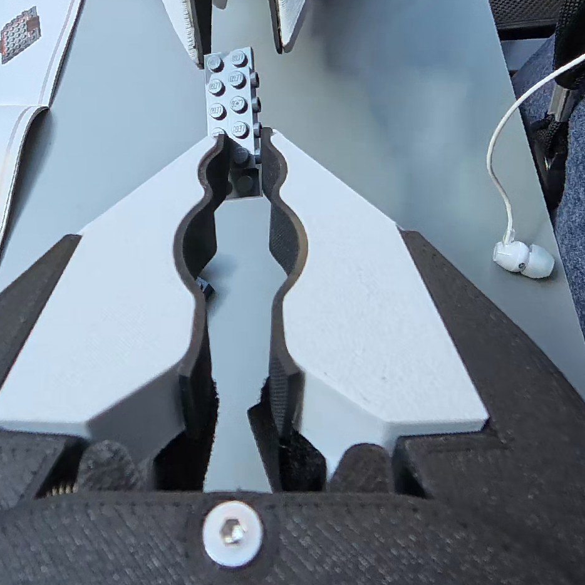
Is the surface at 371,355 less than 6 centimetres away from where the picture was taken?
No

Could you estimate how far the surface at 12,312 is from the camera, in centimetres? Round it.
About 8 centimetres

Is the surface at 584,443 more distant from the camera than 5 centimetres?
Yes

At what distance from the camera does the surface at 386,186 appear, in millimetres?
About 226 millimetres

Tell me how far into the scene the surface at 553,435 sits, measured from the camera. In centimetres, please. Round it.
About 7 centimetres

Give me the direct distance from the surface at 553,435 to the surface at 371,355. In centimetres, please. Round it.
About 2 centimetres

